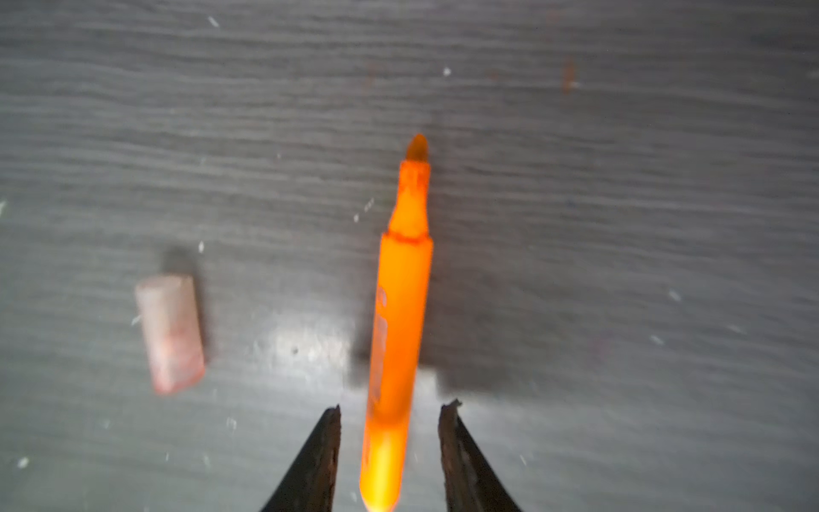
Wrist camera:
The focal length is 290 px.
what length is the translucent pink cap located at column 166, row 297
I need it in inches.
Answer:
1.5 in.
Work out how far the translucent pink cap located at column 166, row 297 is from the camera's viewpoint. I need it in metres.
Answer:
0.092 m.
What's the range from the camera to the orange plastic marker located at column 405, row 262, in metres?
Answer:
0.078 m.
